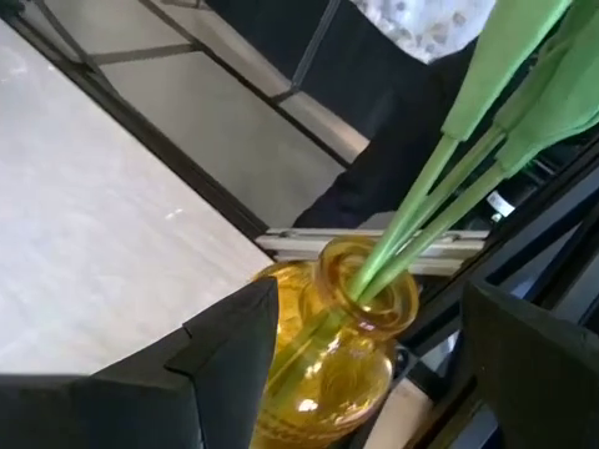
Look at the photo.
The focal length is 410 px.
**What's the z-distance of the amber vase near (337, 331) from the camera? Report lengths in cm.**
~11.5 centimeters

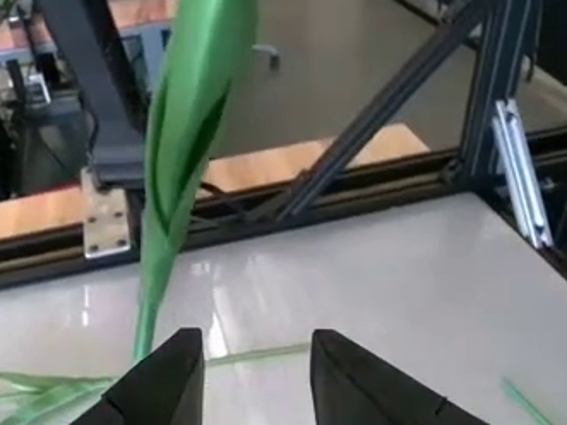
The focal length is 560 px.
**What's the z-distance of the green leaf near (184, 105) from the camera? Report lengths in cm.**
~9.5 centimeters

